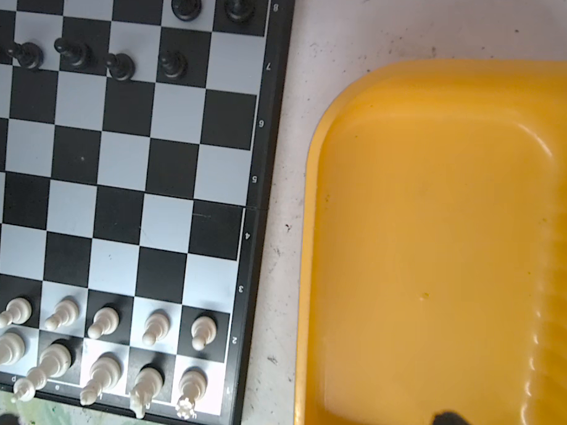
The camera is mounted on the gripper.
depth from camera for the black pawns at x=73, y=53
I need it in centimeters. -> 22.8
How far back from the lens is the spot at x=211, y=252? I need it in centimeters. -> 25.9
Range to the spot at x=123, y=131? I need it in centimeters. -> 24.9
Give an estimate of the distance between the spot at x=237, y=39 and the black pawns at x=73, y=53. I need it in centimeters. -> 9.8
depth of the spot at x=68, y=203
I need it in centimeters. -> 25.3
The spot at x=237, y=39 is how far from the camera? I need it in centimeters. -> 24.5
